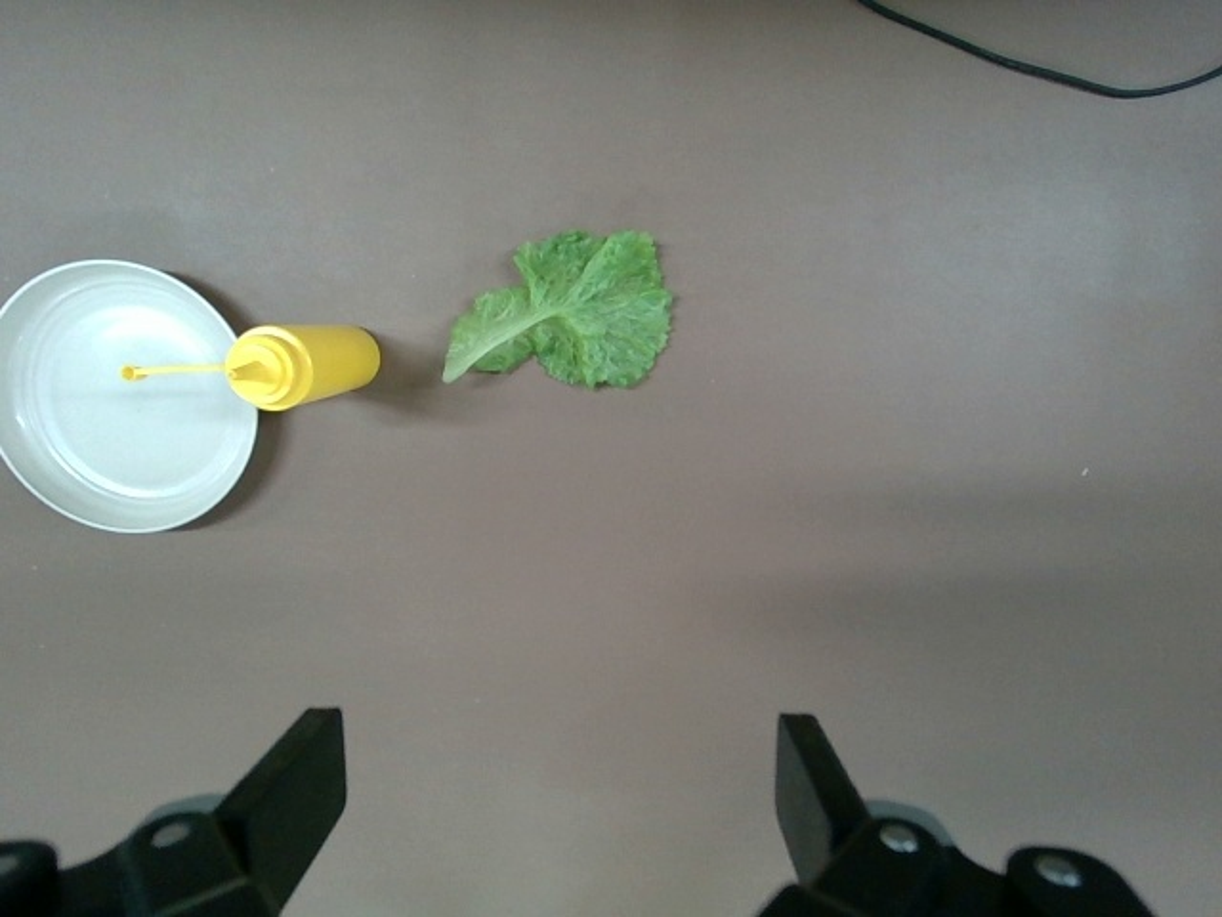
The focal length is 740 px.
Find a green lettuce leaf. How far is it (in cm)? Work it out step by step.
Location: (592, 306)
Edge pixels: (475, 303), (669, 311)
Size in pixels = sqrt((669 - 475)^2 + (311 - 303)^2) = 194 px
Physical size ≈ 14.0 cm
Depth = focal length * physical size / size in pixels = 740 * 14.0 / 194 = 53.4 cm
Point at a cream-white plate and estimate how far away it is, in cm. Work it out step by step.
Location: (128, 457)
Edge pixels: (128, 264), (128, 532)
Size in pixels = 532 - 264 = 268 px
Physical size ≈ 19.6 cm
Depth = focal length * physical size / size in pixels = 740 * 19.6 / 268 = 54.1 cm
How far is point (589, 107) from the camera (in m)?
0.522
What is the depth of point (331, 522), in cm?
57.1
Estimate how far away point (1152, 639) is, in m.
0.587
